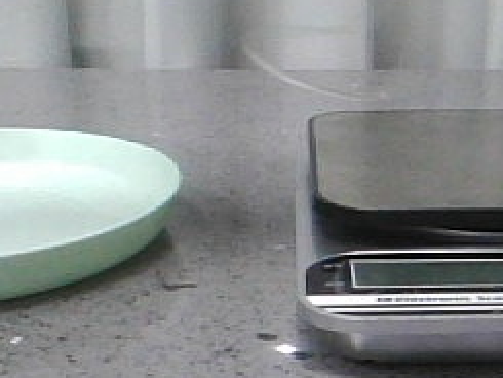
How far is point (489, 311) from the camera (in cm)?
29.9
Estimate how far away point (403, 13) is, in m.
0.82
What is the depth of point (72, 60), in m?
0.82
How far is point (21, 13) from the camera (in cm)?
75.2
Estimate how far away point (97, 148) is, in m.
0.48
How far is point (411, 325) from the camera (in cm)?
28.6
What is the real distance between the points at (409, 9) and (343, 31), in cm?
9.9
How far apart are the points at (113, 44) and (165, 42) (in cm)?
8.1
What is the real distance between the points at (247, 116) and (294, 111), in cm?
7.8
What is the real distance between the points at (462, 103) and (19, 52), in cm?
35.2
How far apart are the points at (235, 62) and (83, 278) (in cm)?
51.9
